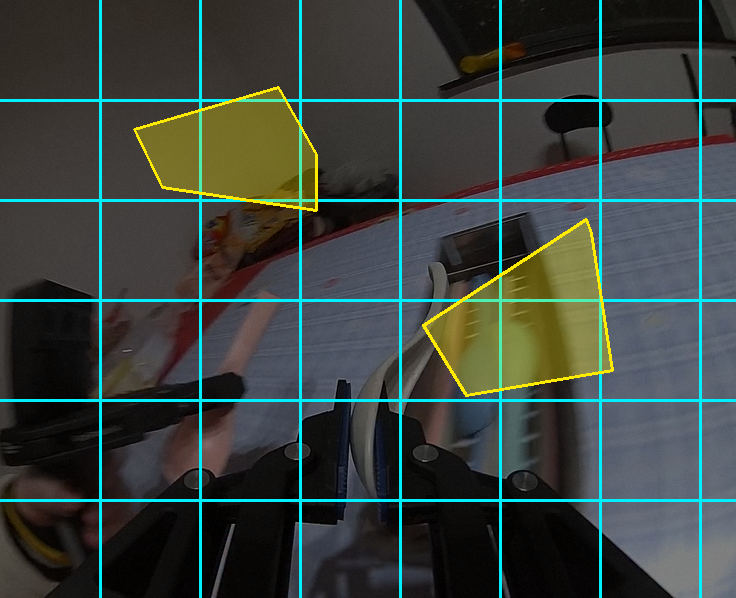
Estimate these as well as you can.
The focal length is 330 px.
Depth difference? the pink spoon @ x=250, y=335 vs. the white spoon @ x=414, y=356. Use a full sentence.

The camera's distance to the pink spoon @ x=250, y=335 is greater than its distance to the white spoon @ x=414, y=356 by 4.6 cm.

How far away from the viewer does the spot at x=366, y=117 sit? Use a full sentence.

The distance from the camera to the spot at x=366, y=117 is 118.2 cm.

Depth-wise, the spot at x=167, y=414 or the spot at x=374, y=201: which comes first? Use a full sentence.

When the spot at x=167, y=414 and the spot at x=374, y=201 are compared by distance to the camera, the closer is the spot at x=167, y=414.

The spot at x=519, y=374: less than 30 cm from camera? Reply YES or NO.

YES

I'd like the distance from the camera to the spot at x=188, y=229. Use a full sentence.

The distance from the camera to the spot at x=188, y=229 is 94.4 cm.

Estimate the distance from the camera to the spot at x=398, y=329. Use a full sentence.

The distance from the camera to the spot at x=398, y=329 comes out to 30.7 cm.

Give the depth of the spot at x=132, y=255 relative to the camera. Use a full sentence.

From where the picture was taken, the spot at x=132, y=255 is about 77.0 cm away.

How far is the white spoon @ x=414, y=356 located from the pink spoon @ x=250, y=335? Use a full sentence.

Taking depth into account, the white spoon @ x=414, y=356 and the pink spoon @ x=250, y=335 are 10.2 cm apart.

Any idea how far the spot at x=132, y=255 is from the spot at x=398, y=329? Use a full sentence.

In the real scene, the spot at x=132, y=255 and the spot at x=398, y=329 are separated by 87.1 cm, point to point.

